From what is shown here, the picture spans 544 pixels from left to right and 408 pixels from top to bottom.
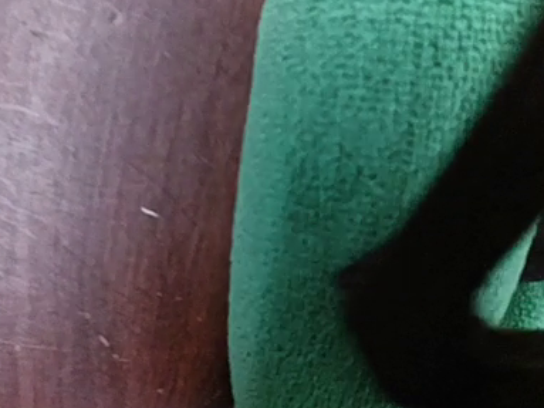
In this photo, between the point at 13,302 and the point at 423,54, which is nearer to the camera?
the point at 423,54

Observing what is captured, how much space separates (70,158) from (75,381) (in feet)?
0.156

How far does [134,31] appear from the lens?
8.1 cm

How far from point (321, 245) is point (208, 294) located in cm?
3.8

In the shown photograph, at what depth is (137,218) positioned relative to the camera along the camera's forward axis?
8.9 cm

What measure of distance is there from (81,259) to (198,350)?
0.099ft

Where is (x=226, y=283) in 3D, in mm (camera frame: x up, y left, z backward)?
(-16, 9, -95)

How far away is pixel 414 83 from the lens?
0.192 ft

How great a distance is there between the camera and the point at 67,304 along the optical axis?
9.0 cm

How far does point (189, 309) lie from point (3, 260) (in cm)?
3.9

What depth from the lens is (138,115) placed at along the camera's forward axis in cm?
8.5

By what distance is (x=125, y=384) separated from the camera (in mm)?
96

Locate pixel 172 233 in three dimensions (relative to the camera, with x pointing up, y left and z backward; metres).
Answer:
(-0.006, 0.019, -0.091)

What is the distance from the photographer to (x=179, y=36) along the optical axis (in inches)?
3.26

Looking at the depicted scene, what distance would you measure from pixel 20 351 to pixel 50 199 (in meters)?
0.034

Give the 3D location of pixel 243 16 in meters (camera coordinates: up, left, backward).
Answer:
(0.034, 0.006, -0.084)

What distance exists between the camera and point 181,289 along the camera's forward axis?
93 millimetres

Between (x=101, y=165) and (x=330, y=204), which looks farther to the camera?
(x=101, y=165)

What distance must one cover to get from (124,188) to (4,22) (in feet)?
0.128

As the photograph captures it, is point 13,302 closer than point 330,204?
No

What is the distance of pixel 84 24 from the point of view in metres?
0.079
